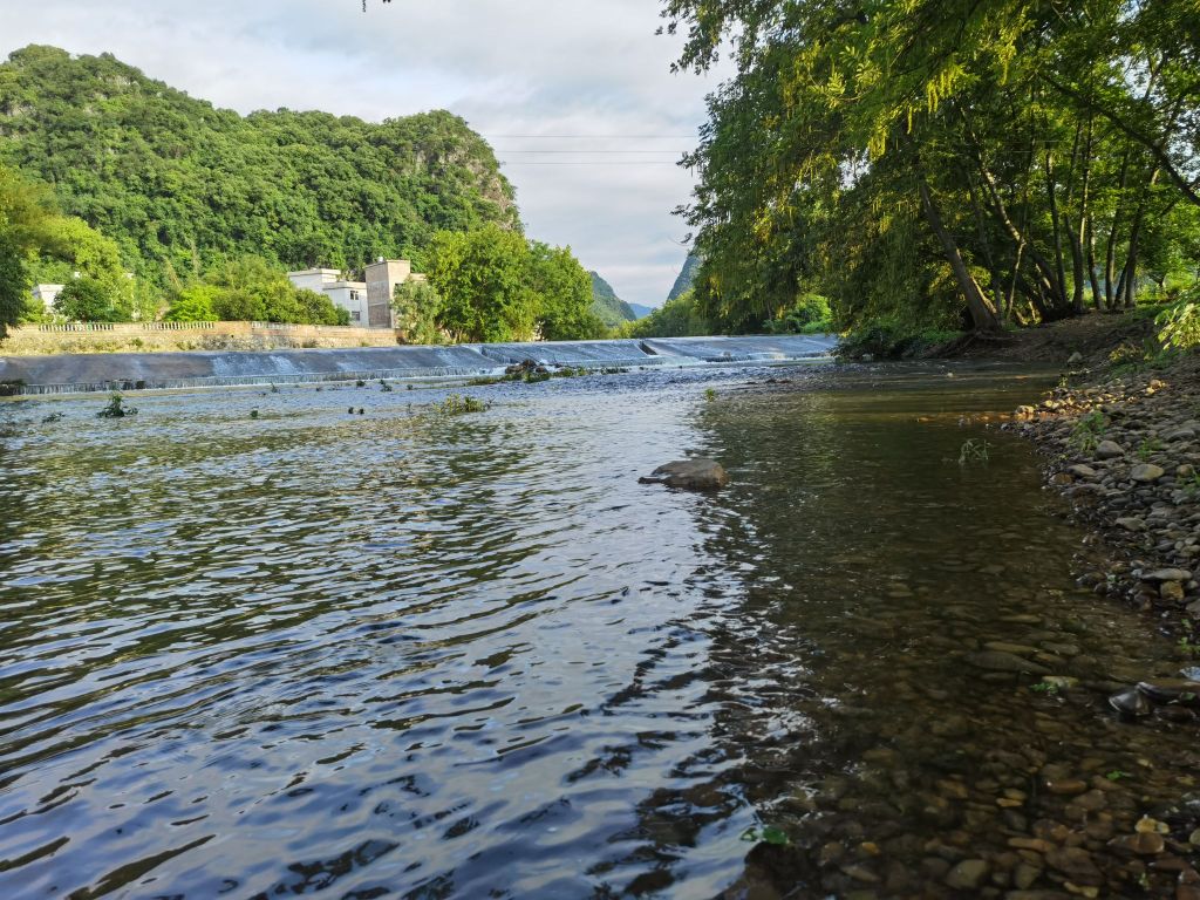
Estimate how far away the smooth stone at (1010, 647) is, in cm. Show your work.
Edge pixels: (984, 644), (1034, 651)
Real size ≈ 24.7 cm
Size in pixels = √((1034 - 984)² + (651 - 644)²) = 50 px
Focal length ≈ 750 px
Depth = focal length · real size / size in pixels = 750 · 24.7 / 50 = 370.5 cm
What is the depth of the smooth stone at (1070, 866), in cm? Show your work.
Edge pixels: (1046, 856), (1102, 876)
Real size ≈ 17.2 cm
Size in pixels = √((1102 - 1046)² + (876 - 856)²) = 59 px
Depth = focal length · real size / size in pixels = 750 · 17.2 / 59 = 218.6 cm
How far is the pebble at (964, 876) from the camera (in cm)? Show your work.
Edge pixels: (947, 874), (986, 874)
Real size ≈ 11.2 cm
Size in pixels = 986 - 947 = 39 px
Depth = focal length · real size / size in pixels = 750 · 11.2 / 39 = 215.4 cm
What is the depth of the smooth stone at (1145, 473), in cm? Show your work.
Edge pixels: (1129, 474), (1164, 472)
Real size ≈ 28.0 cm
Size in pixels = √((1164 - 1129)² + (474 - 472)²) = 35 px
Depth = focal length · real size / size in pixels = 750 · 28.0 / 35 = 600.0 cm
